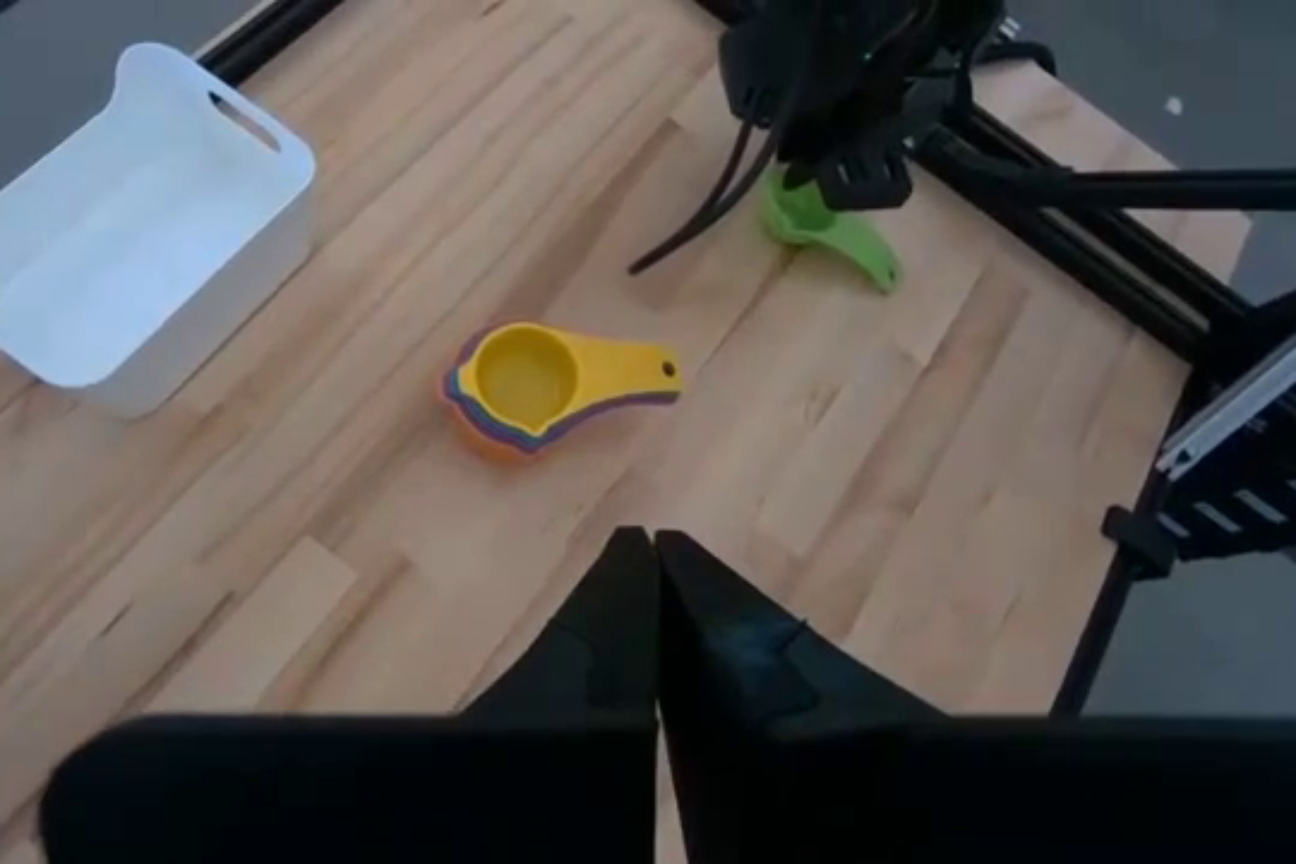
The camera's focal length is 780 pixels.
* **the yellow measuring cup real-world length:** 4.7 inches.
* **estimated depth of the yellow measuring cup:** 18.6 inches.
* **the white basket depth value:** 19.5 inches.
